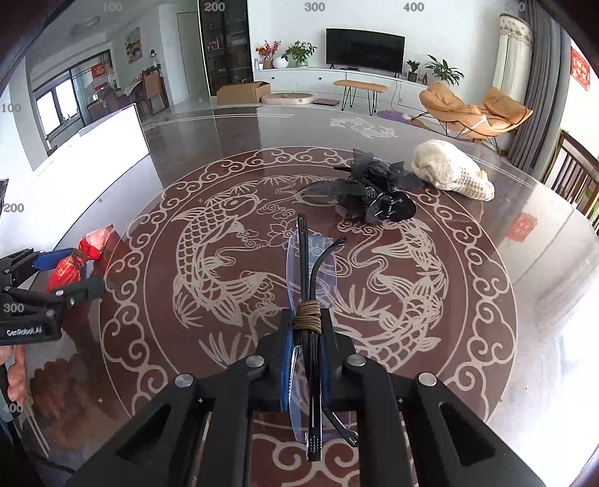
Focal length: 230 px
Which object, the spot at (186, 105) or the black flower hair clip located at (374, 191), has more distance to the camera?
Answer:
spot at (186, 105)
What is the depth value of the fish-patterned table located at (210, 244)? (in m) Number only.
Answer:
0.174
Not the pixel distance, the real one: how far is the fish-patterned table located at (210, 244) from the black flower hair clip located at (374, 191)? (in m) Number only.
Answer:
0.136
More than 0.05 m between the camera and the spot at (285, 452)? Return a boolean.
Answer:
true
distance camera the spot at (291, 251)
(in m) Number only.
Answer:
0.164
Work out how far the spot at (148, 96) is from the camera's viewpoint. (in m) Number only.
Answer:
2.545
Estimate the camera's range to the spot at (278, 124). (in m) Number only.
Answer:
0.340
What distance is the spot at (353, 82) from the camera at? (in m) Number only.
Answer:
1.708
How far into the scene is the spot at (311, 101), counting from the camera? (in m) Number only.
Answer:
2.133
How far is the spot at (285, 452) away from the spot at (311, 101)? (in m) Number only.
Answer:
2.744
